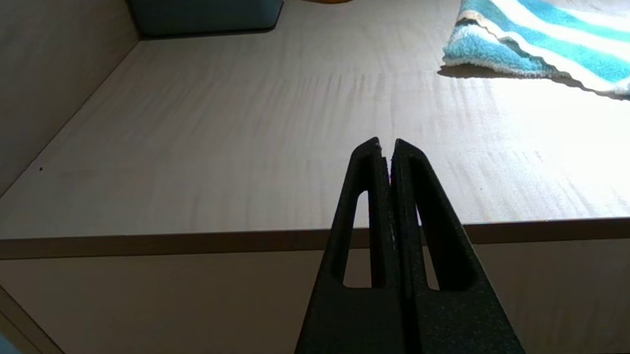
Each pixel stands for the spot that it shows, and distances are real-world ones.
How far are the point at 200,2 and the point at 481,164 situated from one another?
370 mm

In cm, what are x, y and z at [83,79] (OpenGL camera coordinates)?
(-22.0, 9.4, -43.7)

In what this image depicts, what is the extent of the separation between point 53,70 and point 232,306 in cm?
25.7

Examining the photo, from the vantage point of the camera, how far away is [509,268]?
291mm

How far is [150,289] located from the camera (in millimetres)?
326

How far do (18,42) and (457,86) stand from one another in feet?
1.187

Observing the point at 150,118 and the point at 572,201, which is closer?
the point at 572,201

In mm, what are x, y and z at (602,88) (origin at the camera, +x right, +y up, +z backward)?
(247, 76, -362)

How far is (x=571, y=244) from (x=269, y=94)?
0.915 ft

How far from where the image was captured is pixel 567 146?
31.8 cm

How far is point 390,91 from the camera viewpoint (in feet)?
1.316

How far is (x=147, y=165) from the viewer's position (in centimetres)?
35.1

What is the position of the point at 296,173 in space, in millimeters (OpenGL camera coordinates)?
(-13, 3, -326)

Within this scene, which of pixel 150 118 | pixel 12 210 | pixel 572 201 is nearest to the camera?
pixel 572 201

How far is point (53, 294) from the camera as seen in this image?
1.106ft

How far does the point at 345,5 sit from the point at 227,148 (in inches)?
12.52

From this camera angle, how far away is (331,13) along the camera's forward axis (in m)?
0.560

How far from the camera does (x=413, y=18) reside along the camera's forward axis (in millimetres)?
526

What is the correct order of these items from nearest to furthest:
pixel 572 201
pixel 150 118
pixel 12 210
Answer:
1. pixel 572 201
2. pixel 12 210
3. pixel 150 118

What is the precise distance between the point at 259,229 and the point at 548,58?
300mm

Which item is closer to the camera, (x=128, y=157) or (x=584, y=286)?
(x=584, y=286)

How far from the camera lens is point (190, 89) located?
441 mm

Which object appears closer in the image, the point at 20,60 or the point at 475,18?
the point at 20,60
